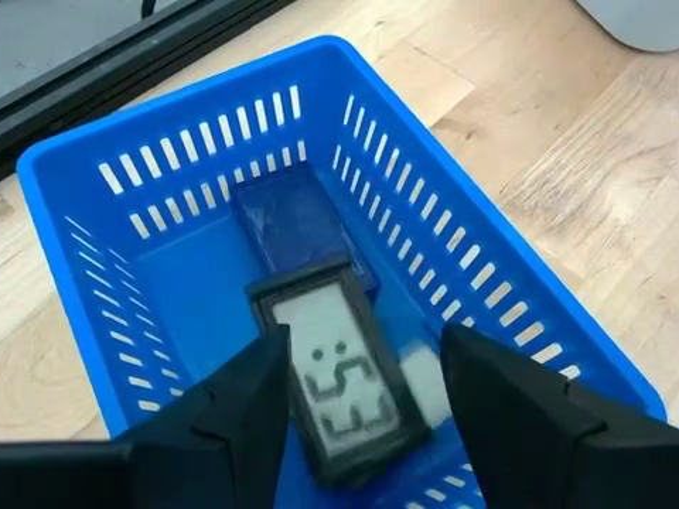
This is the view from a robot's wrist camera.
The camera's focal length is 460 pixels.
Prompt: Left/right offset of the dark-blue rectangle at (292, 218) with respect to the end effector? Round it.
Response: Probably 2 centimeters left.

Prompt: By how much should the gripper move forward to bring its tips level with the dark-blue rectangle at (292, 218)? Round it.
Response: 7 centimeters.

Prompt: What vertical correction in the tool frame aligns the tool tip with the dark-blue rectangle at (292, 218)? Round it.
Response: Just 1 centimeter up.

